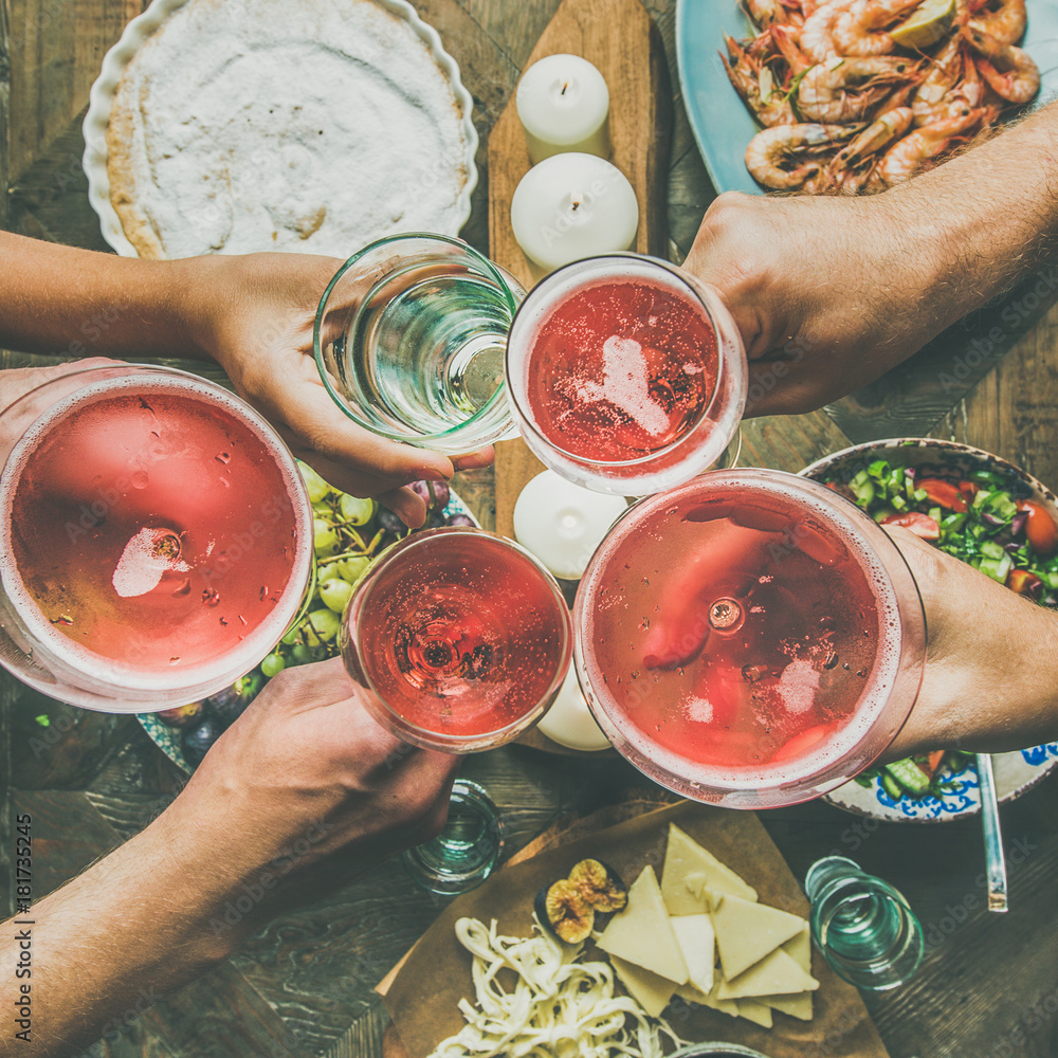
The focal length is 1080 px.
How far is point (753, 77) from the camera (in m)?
0.592
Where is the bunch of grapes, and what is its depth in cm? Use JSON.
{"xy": [321, 603], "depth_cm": 57.6}
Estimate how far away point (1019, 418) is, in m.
0.620
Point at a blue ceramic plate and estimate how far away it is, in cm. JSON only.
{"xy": [171, 733], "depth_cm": 58.3}
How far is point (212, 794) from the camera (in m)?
0.488
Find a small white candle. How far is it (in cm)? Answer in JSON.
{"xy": [573, 211], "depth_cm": 55.2}
